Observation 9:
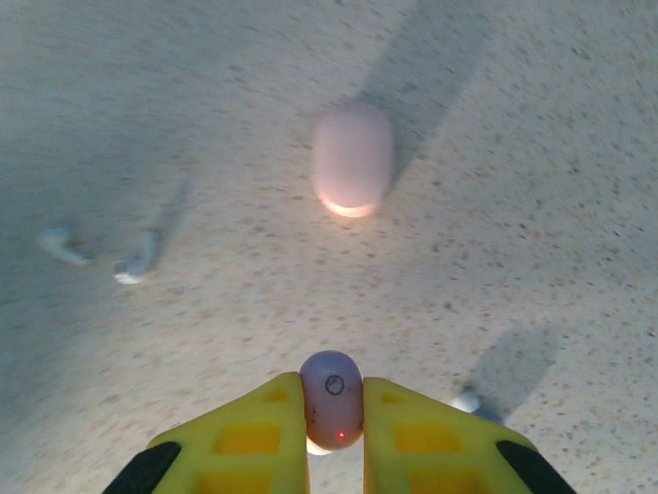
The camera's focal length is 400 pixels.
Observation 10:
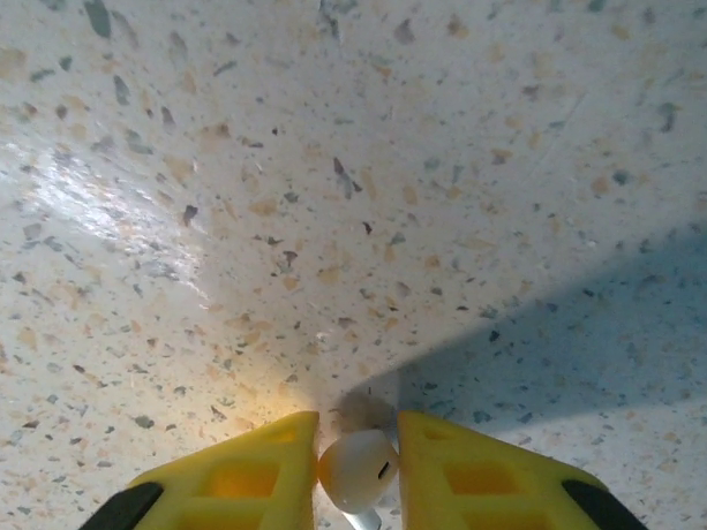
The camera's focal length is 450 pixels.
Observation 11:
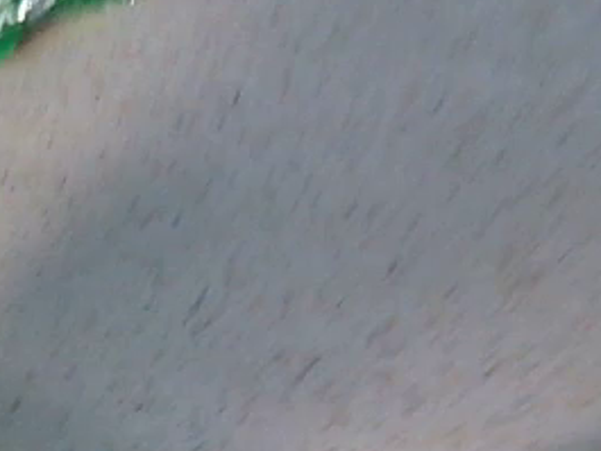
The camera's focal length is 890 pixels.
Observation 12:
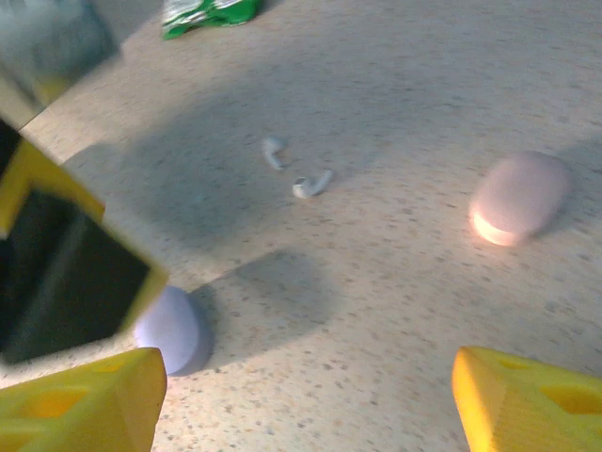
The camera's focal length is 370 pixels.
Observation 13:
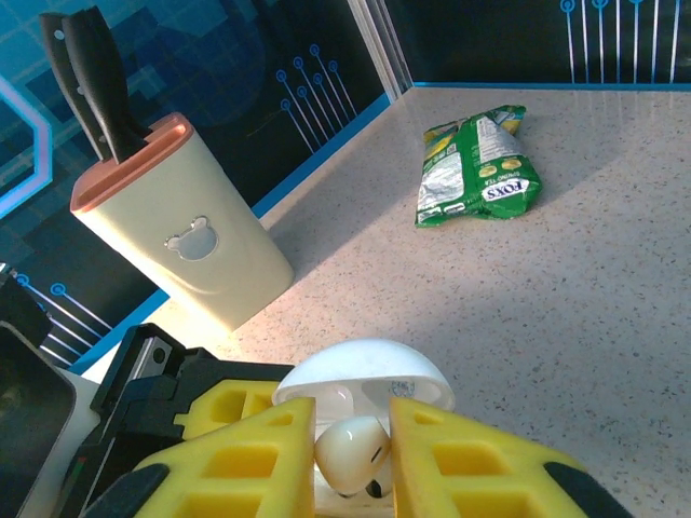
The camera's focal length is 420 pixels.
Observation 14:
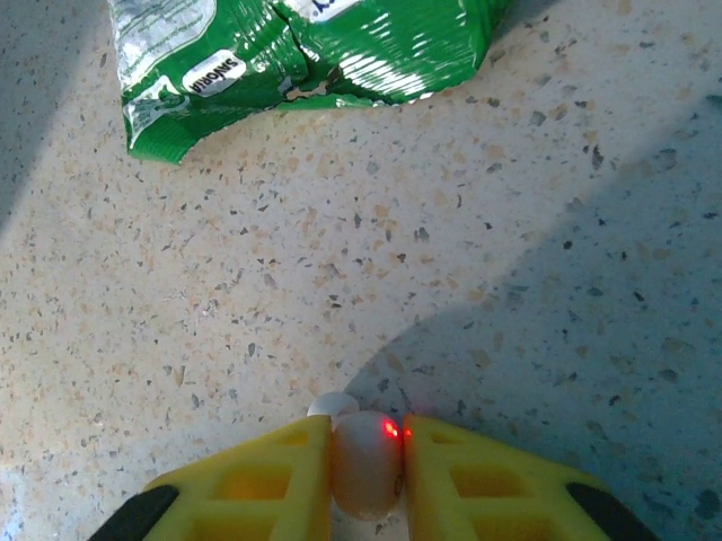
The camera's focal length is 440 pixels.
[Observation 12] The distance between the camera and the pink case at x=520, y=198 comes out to 20.8 centimetres.
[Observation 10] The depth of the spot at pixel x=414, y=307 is 8.3 centimetres.
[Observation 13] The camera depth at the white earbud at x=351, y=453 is 8.7 centimetres.
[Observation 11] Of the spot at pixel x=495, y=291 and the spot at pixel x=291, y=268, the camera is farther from the spot at pixel x=291, y=268.
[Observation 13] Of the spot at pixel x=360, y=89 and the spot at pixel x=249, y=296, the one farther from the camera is the spot at pixel x=360, y=89.
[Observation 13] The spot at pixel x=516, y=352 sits 31.8 centimetres from the camera.
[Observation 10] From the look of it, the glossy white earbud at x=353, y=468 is 8.8 centimetres from the camera.
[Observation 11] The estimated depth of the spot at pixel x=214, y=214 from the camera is 32.3 centimetres.
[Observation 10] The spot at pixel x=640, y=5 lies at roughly 6.3 centimetres from the camera.
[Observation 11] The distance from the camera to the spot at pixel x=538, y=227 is 24.9 centimetres.
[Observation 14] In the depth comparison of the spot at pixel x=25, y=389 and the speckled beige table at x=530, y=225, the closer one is the speckled beige table at x=530, y=225.
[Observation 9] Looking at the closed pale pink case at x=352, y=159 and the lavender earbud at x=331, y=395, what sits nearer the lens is the lavender earbud.
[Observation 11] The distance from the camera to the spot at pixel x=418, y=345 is 25.3 centimetres.
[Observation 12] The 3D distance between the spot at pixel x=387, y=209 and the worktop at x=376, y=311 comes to 7.1 centimetres.
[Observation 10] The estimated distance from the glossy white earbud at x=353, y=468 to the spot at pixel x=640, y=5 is 9.0 centimetres.
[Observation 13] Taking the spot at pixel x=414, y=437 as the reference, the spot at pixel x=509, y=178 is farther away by 34.3 centimetres.
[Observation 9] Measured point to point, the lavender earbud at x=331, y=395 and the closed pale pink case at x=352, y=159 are 14.4 centimetres apart.
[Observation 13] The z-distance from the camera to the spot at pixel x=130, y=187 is 36.2 centimetres.
